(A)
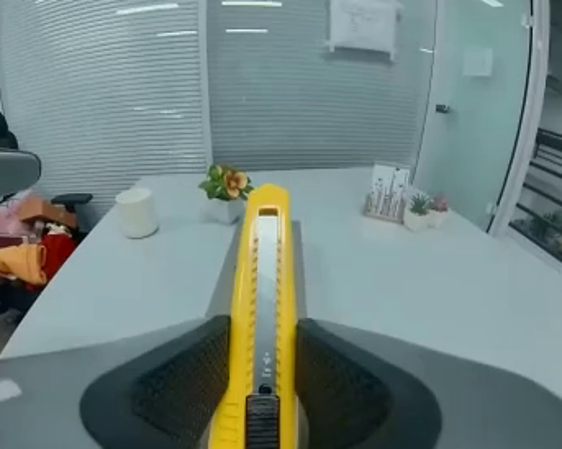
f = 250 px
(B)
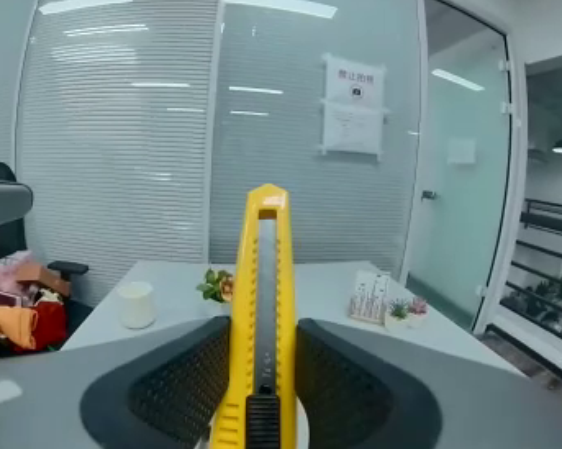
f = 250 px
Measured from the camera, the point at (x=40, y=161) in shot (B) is 88.5 centimetres away.
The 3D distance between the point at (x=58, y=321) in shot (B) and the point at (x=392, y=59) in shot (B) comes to 193.8 centimetres.
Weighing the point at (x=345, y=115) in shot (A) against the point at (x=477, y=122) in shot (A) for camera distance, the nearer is the point at (x=345, y=115) in shot (A).
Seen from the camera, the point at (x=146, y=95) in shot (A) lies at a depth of 85.3 centimetres.
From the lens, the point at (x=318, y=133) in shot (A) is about 104.8 centimetres away.
